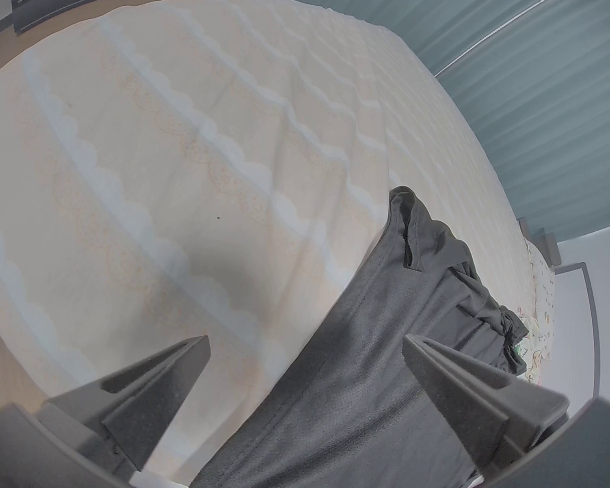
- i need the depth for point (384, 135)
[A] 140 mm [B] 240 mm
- [B]
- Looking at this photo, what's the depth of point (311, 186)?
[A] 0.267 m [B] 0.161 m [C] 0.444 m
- [B]
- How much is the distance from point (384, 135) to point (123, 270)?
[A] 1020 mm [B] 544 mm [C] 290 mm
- [C]
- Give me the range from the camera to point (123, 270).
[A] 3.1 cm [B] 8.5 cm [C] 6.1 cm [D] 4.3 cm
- [B]
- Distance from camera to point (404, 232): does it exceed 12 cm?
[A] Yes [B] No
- [A]
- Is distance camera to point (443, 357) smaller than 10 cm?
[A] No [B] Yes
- [B]
